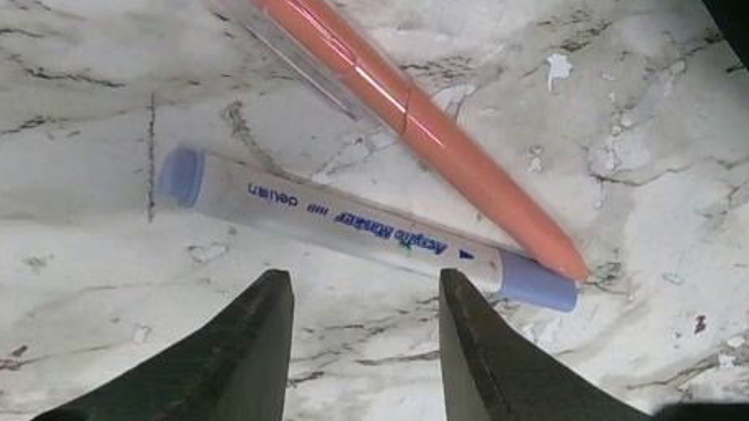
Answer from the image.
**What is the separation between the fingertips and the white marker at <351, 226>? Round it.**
2 cm

